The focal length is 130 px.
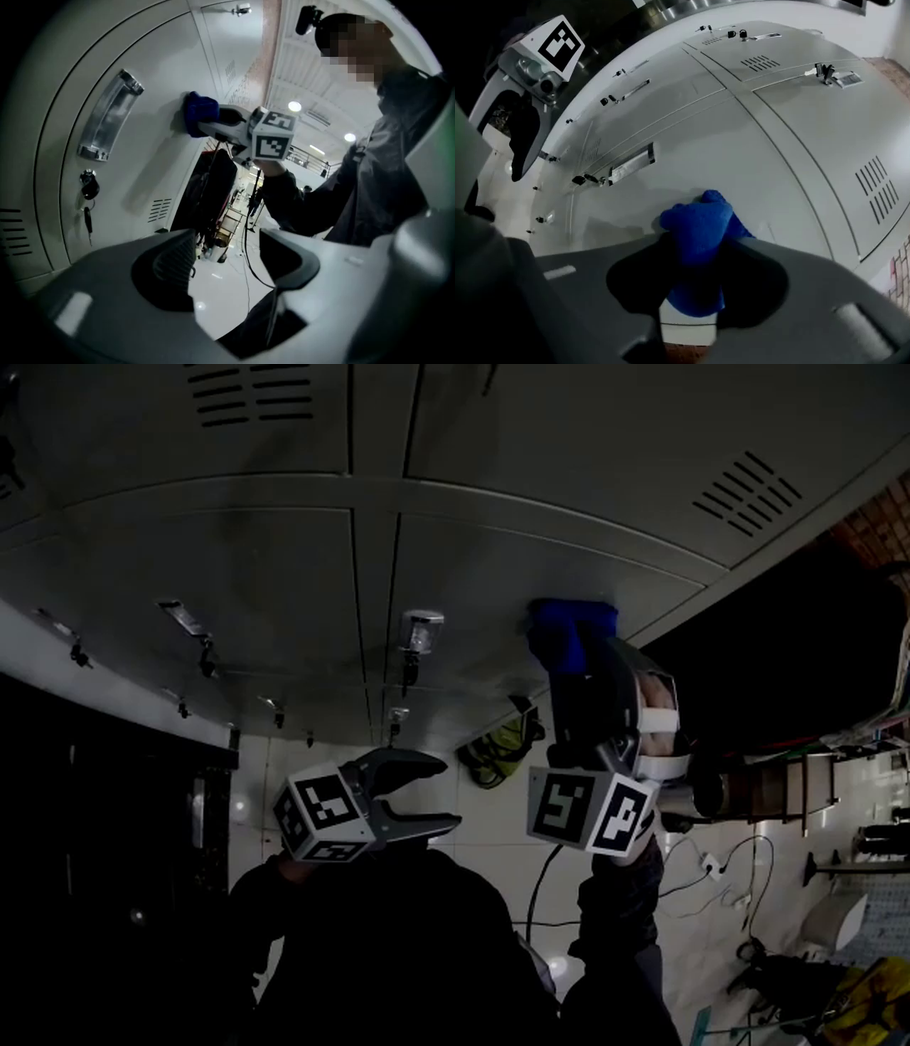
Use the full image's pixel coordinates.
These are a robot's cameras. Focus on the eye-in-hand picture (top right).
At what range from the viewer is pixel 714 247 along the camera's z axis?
0.267 ft

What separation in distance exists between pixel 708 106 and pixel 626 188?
0.181 metres

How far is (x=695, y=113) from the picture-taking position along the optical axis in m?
0.179

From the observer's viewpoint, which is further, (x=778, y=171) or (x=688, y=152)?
(x=688, y=152)

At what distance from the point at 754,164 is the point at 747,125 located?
0.178ft

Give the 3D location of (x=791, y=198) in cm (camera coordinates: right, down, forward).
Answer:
(10.2, 1.8, 9.3)

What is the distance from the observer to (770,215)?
0.099 m

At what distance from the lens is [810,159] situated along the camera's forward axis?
0.299 ft

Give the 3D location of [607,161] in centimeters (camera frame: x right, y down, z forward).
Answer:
(-15.3, -3.9, 24.1)

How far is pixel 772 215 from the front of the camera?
0.321 feet

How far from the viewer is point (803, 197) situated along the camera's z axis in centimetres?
8.8

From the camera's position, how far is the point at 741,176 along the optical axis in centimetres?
12.2

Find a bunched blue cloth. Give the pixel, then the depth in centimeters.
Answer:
(697,236), 8.1 centimeters

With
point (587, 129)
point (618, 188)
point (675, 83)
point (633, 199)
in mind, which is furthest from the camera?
point (587, 129)

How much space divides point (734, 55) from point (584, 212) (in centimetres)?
48.7

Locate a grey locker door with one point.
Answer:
[774,154]

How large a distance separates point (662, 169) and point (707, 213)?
102mm

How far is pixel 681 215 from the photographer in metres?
0.091

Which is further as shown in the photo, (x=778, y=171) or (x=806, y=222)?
(x=778, y=171)
